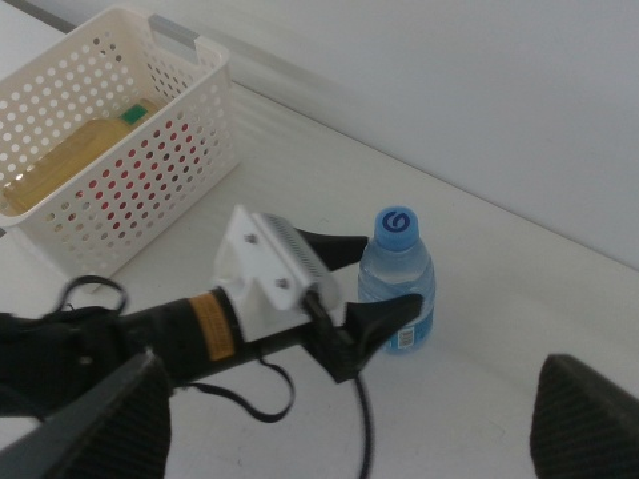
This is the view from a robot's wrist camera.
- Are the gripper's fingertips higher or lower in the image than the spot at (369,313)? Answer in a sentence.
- In the image, the gripper's fingertips appear lower than the spot at (369,313).
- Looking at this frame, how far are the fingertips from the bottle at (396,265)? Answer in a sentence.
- The gap from the gripper tips to the bottle at (396,265) is around 311 mm.
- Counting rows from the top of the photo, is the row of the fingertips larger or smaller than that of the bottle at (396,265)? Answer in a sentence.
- The row number is larger for the fingertips.
